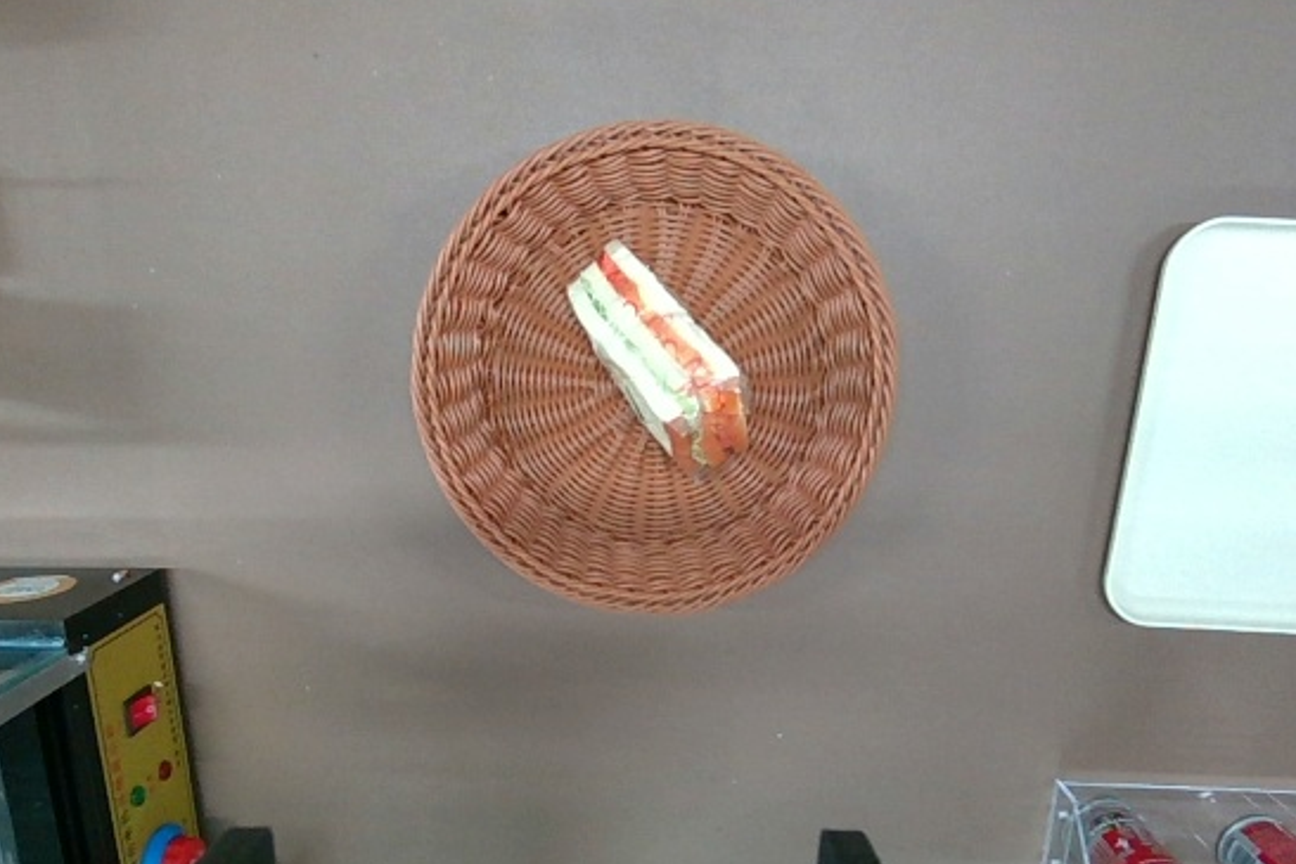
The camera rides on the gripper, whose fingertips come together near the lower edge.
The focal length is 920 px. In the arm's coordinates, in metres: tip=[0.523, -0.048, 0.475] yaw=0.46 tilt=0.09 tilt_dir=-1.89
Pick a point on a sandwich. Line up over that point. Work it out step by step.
Sandwich: pixel (659, 356)
Spot straight below the gripper: (644, 469)
Error right in the image: about 0.012 m
Error up in the image: about 0.077 m
Image right, in the arm's axes = (cos(yaw), sin(yaw)) = (cos(0.46), sin(0.46)) = (0.896, 0.444)
Image up, in the arm's axes = (-sin(yaw), cos(yaw)) = (-0.444, 0.896)
Move = error right * image right + error up * image up = 0.012 * (0.896, 0.444) + 0.077 * (-0.444, 0.896) = (-0.023, 0.074) m
Goal = tip + move = (0.523, -0.048) + (-0.023, 0.074) = (0.500, 0.026) m
Distance to move = sqrt((-0.023)^2 + 0.074^2) = 0.077 m
Already lined up (within 0.02 m)? 0.077 >= 0.02, so no
